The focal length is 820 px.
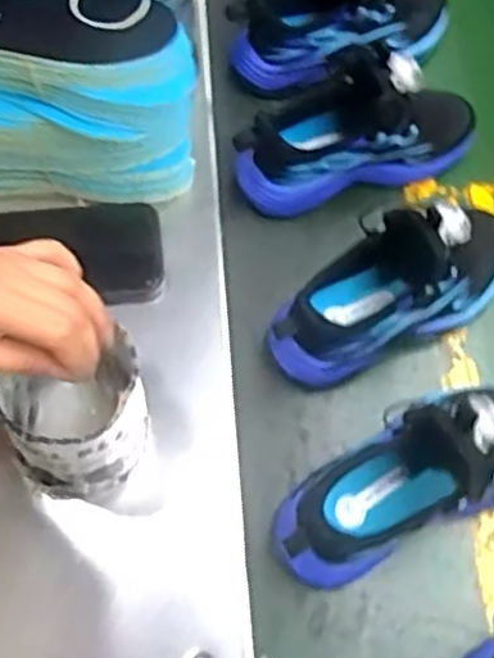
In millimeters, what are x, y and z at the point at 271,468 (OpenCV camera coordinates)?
(18, 98, 600)

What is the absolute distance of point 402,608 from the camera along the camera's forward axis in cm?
56.6

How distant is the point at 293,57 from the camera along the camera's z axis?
0.683m

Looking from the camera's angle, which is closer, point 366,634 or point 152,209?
point 366,634

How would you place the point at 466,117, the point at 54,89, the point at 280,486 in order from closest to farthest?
the point at 54,89 → the point at 280,486 → the point at 466,117

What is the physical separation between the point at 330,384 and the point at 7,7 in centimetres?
34.5

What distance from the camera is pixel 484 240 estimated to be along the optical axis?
2.076 ft

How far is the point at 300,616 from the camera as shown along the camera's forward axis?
56.2cm

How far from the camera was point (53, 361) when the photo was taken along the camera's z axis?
44.0cm

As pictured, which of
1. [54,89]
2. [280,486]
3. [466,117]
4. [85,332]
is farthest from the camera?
[466,117]

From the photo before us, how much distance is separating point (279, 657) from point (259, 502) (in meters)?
0.099

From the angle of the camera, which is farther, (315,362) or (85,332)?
(315,362)

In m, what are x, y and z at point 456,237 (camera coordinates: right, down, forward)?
(0.142, -0.062, 0.548)

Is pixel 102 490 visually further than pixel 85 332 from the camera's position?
Yes

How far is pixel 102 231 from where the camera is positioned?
0.646 meters

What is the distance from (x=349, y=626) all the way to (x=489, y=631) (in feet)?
0.307

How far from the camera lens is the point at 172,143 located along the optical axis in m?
0.609

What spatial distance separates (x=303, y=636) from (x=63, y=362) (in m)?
0.256

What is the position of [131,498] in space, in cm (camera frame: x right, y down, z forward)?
(-7.8, 11.4, 58.4)

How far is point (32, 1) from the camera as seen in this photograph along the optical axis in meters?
0.537

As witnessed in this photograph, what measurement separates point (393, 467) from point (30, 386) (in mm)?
244

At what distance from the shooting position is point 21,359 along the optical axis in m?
0.437

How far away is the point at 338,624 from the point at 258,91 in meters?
0.429
